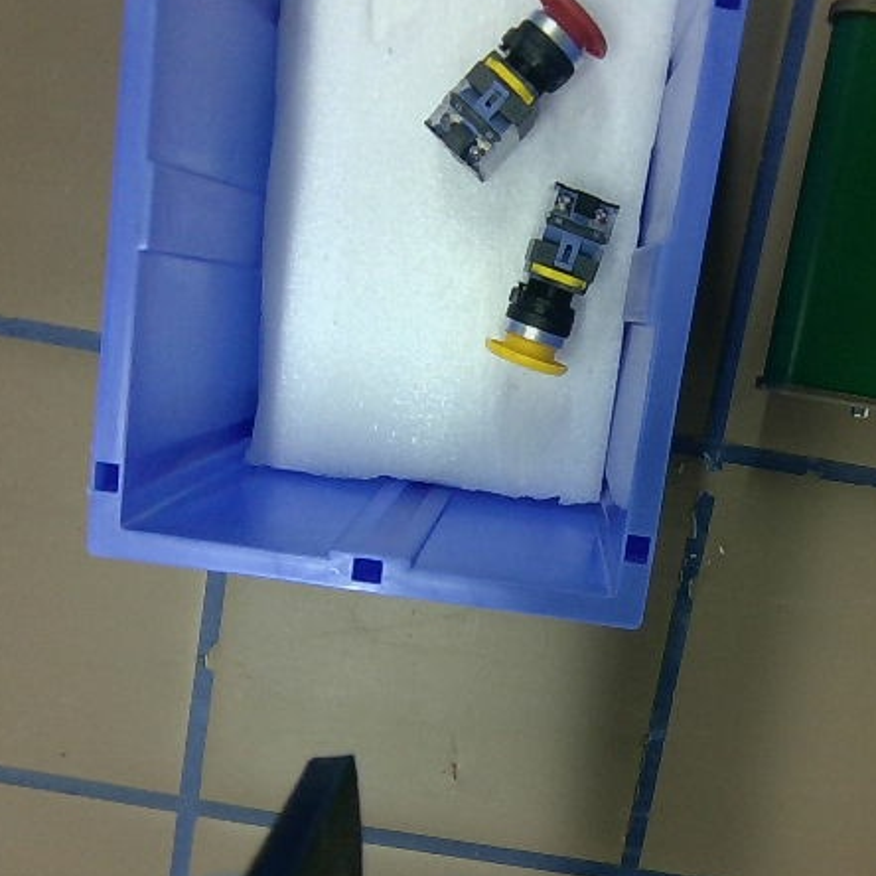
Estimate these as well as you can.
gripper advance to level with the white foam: 272 millimeters.
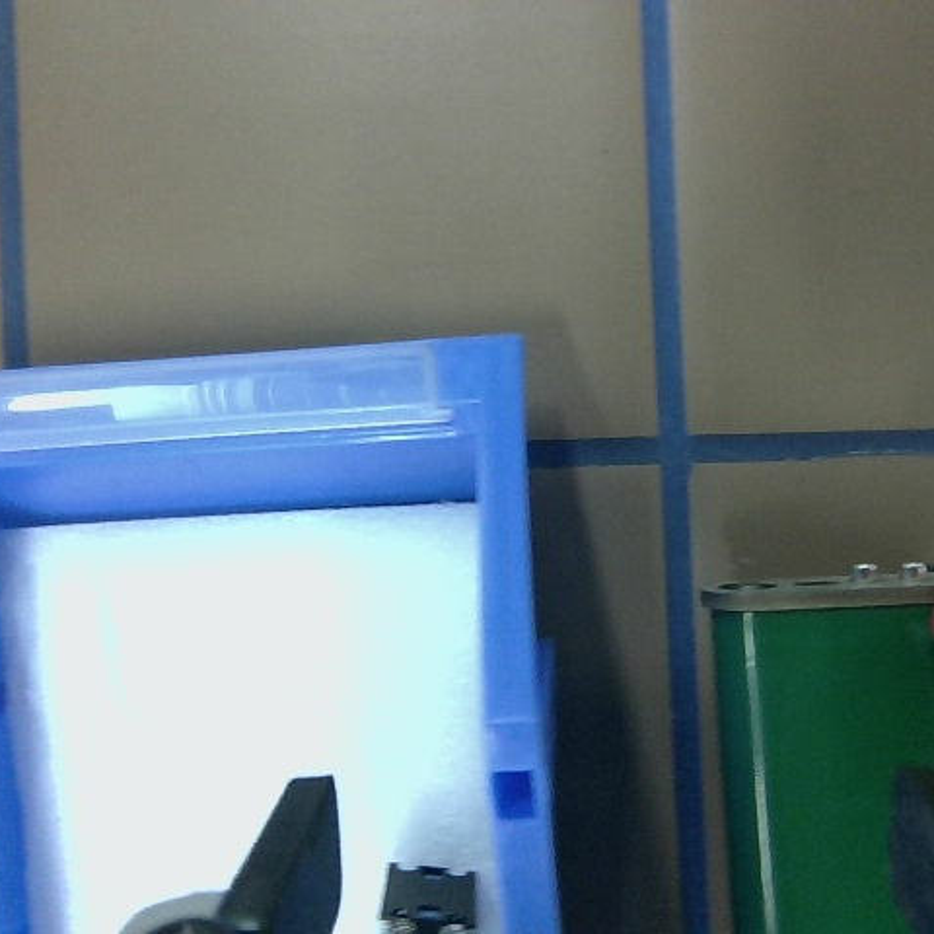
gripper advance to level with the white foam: 140 millimeters.
